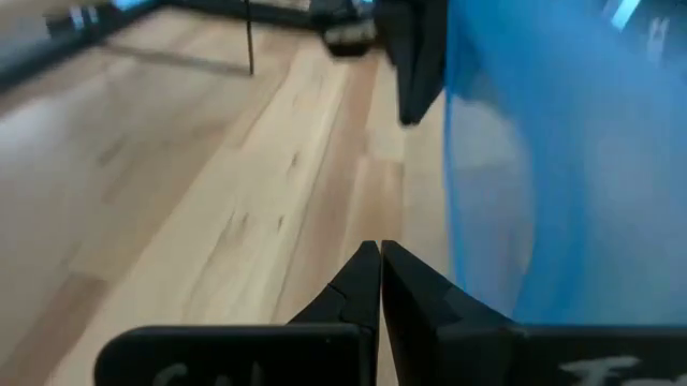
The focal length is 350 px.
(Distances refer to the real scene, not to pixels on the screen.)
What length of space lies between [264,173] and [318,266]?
10.8 centimetres

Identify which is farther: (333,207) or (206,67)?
(206,67)

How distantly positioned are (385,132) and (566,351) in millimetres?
355

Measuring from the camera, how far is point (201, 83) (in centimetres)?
40.7

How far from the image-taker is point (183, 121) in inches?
13.73

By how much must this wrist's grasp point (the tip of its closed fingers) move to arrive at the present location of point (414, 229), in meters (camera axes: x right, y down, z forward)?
(0.045, 0.008, 0.172)

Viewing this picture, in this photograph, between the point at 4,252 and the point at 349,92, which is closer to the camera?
the point at 4,252

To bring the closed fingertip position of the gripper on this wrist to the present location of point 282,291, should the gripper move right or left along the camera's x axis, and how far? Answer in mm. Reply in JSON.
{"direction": "left", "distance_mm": 52}

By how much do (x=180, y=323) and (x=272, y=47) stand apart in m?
0.42

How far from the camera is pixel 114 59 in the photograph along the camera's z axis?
0.42 meters

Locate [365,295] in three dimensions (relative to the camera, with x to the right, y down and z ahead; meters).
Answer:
(0.004, 0.020, 0.070)

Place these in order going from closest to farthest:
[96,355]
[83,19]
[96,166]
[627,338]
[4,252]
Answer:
[627,338] < [96,355] < [4,252] < [96,166] < [83,19]

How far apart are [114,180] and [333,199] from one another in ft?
0.58

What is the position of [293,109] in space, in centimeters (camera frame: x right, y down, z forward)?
(-6.0, -9.7, 38.9)

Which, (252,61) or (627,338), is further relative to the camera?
(252,61)

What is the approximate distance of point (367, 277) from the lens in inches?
3.11

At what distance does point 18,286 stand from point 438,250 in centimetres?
27.6

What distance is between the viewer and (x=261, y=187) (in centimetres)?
29.5

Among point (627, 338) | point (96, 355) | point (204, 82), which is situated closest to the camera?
point (627, 338)

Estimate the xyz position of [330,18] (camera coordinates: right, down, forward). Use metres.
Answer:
(-0.013, -0.137, 0.266)

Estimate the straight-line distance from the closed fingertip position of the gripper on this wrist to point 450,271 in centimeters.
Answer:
16.3

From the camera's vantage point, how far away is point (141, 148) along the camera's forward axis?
0.31 meters

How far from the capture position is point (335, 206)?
11.38 inches

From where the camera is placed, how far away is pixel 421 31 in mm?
225

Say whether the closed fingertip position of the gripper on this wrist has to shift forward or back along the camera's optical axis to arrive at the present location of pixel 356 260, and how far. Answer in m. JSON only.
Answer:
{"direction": "back", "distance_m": 0.019}

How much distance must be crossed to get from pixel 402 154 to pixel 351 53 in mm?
111

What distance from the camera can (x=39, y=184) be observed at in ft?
0.88
